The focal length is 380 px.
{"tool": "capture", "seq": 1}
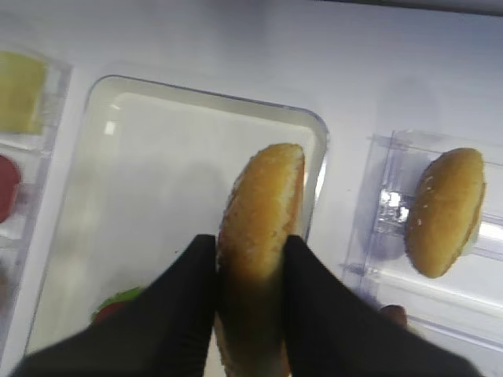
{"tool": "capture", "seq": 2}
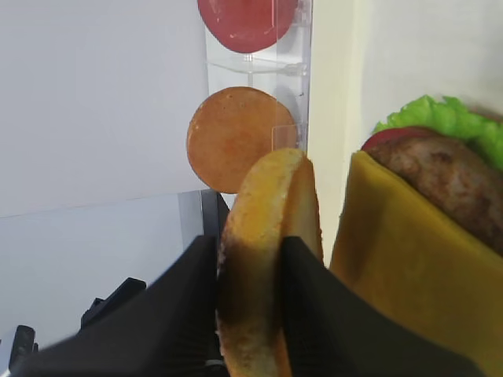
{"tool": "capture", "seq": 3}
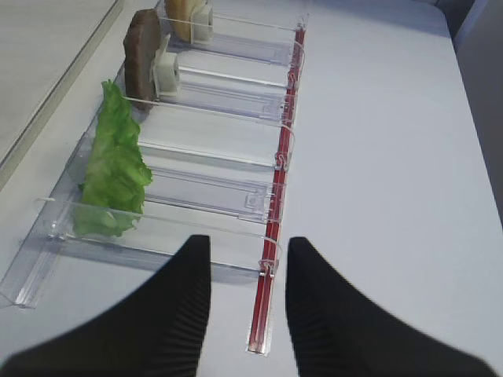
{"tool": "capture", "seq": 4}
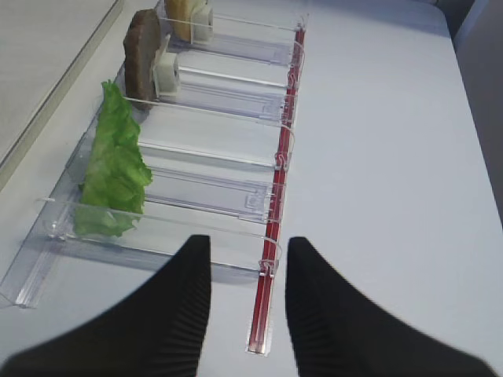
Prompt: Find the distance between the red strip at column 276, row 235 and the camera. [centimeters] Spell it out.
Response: Thirty-two centimetres

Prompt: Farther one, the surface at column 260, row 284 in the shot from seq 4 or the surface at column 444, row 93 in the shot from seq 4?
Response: The surface at column 444, row 93 in the shot from seq 4

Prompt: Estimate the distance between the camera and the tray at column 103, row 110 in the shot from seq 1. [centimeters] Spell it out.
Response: Forty-two centimetres

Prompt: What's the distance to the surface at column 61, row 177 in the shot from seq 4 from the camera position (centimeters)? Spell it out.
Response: Thirty-three centimetres

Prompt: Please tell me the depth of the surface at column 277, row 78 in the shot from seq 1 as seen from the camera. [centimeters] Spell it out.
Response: Thirty-eight centimetres

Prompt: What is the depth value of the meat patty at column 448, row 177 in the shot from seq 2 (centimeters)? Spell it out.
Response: Thirteen centimetres

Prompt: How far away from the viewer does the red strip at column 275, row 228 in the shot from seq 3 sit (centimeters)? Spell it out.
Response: Thirty-two centimetres

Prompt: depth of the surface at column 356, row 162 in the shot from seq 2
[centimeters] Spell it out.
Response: Seventeen centimetres

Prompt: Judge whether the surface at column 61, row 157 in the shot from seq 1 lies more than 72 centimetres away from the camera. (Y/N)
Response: N

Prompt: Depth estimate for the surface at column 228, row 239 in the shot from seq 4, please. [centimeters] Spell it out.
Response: Thirty-one centimetres

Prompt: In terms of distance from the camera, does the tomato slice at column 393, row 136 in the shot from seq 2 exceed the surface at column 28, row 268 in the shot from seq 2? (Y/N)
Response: N

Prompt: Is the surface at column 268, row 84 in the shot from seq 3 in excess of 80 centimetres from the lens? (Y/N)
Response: N

